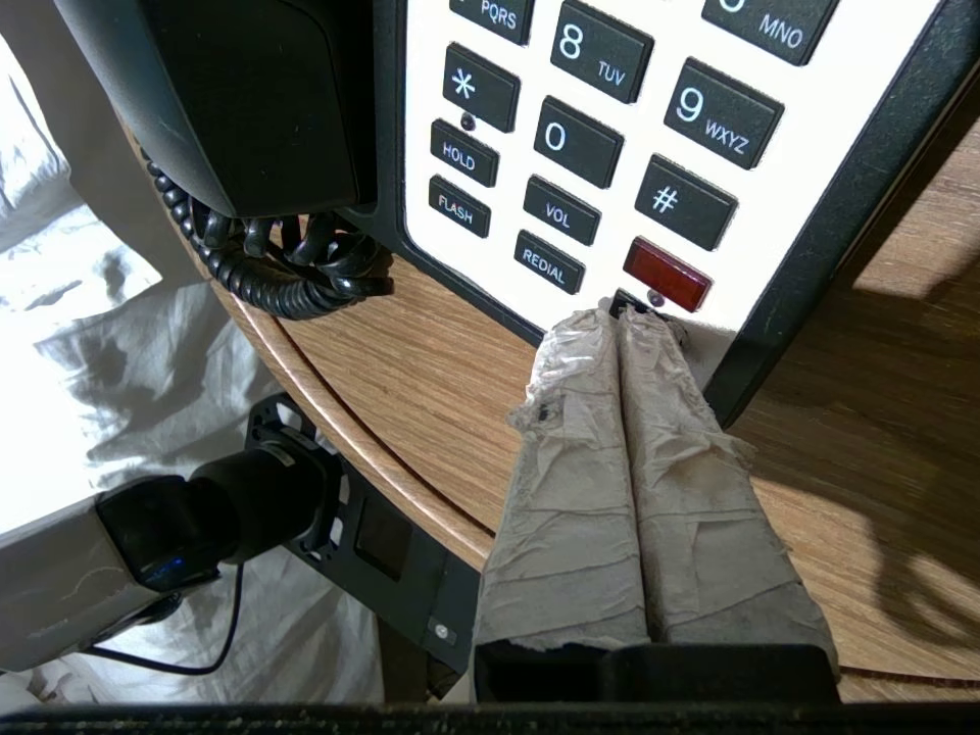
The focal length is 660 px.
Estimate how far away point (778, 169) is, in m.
0.088
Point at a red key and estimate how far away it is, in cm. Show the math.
Pixel: (669, 276)
Edge pixels: (628, 252), (704, 298)
Span in the image = sqrt((704 - 628)^2 + (298 - 252)^2) = 89 px
Physical span ≈ 1.5 cm
Depth = focal length * physical span / span in the image = 660 * 1.5 / 89 = 11.1 cm
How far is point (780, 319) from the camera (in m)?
0.102
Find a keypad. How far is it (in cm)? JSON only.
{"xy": [615, 123], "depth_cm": 9.8}
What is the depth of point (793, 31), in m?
0.077
